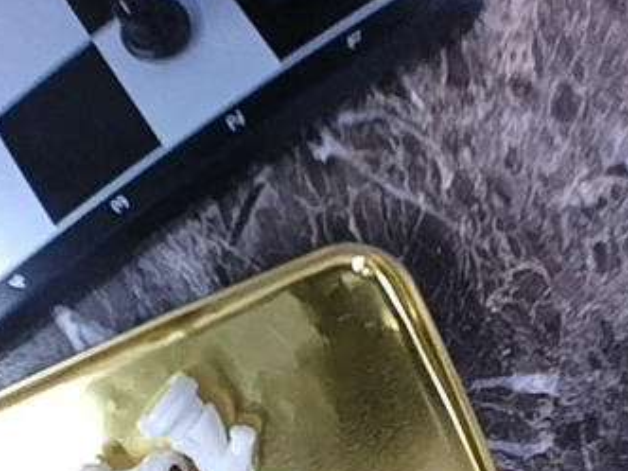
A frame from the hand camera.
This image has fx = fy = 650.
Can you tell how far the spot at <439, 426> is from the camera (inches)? 6.0in
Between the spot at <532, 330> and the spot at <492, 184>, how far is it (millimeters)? 37mm
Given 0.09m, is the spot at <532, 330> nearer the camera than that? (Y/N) N
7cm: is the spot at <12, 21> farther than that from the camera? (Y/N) Y
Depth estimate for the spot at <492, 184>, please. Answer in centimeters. 15.4cm
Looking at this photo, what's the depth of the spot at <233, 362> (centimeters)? 15.4cm
